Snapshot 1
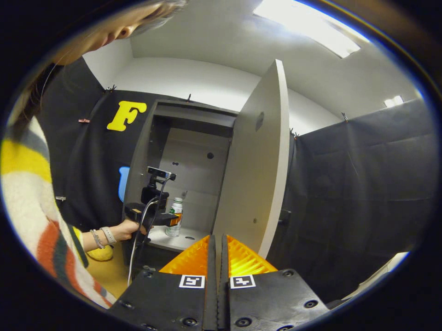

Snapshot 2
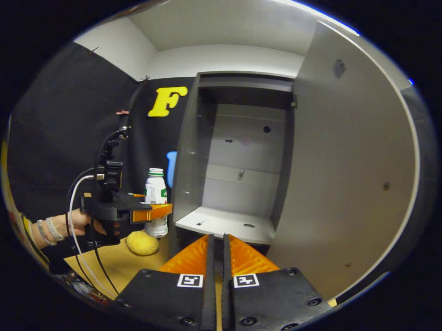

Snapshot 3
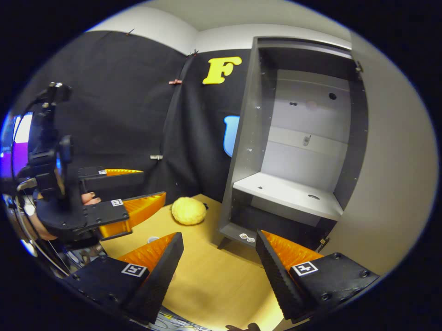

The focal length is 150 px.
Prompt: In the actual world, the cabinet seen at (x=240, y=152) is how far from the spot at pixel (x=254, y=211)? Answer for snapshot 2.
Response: approximately 314 mm

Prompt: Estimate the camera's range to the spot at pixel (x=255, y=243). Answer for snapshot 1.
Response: approximately 151 mm

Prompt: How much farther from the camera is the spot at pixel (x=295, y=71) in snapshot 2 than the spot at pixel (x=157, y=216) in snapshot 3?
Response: 325 mm

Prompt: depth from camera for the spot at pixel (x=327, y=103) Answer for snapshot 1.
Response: approximately 1664 mm

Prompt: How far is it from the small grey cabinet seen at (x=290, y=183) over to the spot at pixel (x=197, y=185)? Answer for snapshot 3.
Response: approximately 600 mm

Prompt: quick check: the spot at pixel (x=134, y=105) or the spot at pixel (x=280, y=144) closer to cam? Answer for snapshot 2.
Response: the spot at pixel (x=280, y=144)

